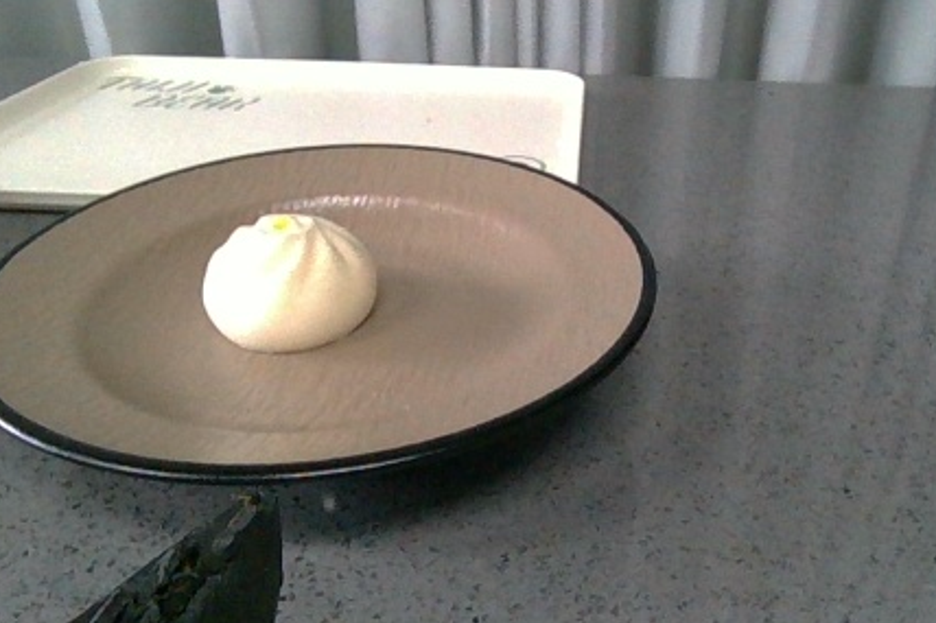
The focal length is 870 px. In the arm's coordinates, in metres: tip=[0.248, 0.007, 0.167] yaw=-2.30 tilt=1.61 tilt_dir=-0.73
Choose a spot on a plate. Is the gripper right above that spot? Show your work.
Plate: pixel (517, 285)
Where the gripper would land: below the picture
Error right in the picture: about -0.020 m
Error up in the picture: about 0.228 m
Picture right, in the arm's axes = (cos(yaw), sin(yaw)) = (cos(-2.30), sin(-2.30)) = (-0.666, -0.746)
Picture up, in the arm's axes = (-sin(yaw), cos(yaw)) = (0.746, -0.666)
Move = error right * picture right + error up * picture up = -0.020 * (-0.666, -0.746) + 0.228 * (0.746, -0.666) = (0.183, -0.137) m
New position = tip + move = (0.248, 0.007) + (0.183, -0.137) = (0.431, -0.130) m
Distance to move = sqrt(0.183^2 + (-0.137)^2) = 0.229 m
Lined up (within 0.02 m)? 0.229 >= 0.02, so no
